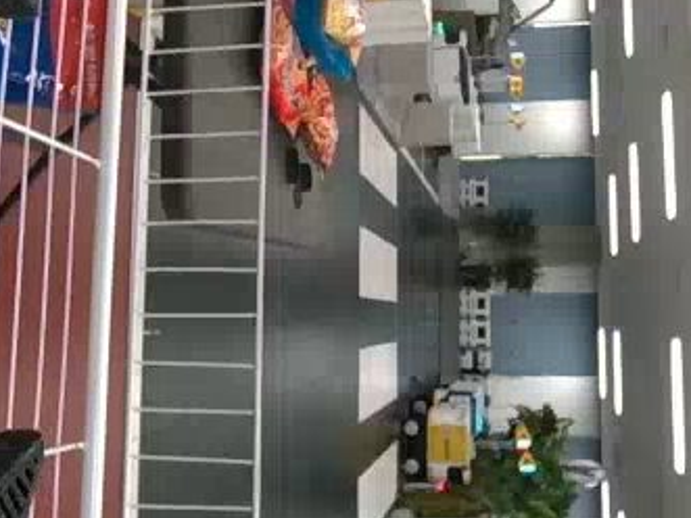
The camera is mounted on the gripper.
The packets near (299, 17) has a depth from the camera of 1.45 meters.
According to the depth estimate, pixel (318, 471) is 4.81 meters from the camera.
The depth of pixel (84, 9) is 0.48 meters.
